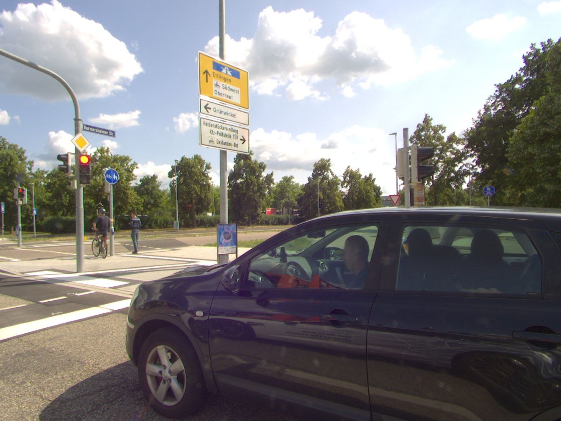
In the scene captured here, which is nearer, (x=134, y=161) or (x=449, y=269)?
(x=449, y=269)

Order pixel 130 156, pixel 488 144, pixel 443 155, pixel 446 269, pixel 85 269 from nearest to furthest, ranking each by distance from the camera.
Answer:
pixel 446 269 < pixel 85 269 < pixel 488 144 < pixel 443 155 < pixel 130 156

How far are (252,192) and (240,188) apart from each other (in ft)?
6.54

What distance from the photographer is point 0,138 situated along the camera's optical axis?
47321 millimetres

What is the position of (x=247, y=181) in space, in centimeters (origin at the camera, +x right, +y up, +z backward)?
(-505, 416, -5115)

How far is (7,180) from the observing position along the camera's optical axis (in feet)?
152

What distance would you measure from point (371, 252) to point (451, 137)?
36703mm

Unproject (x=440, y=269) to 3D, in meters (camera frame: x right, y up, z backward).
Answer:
(1.41, -0.50, -3.09)

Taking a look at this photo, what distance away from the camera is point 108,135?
10.2 meters

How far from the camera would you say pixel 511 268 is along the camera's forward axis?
2.87 metres

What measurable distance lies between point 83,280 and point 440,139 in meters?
36.7

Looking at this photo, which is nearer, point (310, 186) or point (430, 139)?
point (430, 139)

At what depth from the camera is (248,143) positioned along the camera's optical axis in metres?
11.0

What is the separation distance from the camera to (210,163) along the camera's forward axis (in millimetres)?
47632

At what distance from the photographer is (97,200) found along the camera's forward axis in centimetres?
4056

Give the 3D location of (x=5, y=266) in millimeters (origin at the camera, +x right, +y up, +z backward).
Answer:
(-8338, -1628, -10062)

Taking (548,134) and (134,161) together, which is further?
(134,161)

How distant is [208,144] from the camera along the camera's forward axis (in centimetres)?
975

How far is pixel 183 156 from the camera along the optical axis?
4483 centimetres

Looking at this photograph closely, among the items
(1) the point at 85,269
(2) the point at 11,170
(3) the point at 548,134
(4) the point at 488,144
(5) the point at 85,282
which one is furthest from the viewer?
(2) the point at 11,170

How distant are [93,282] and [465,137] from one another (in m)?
35.6

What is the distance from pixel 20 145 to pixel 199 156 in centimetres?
2775

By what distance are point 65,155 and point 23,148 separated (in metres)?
51.8
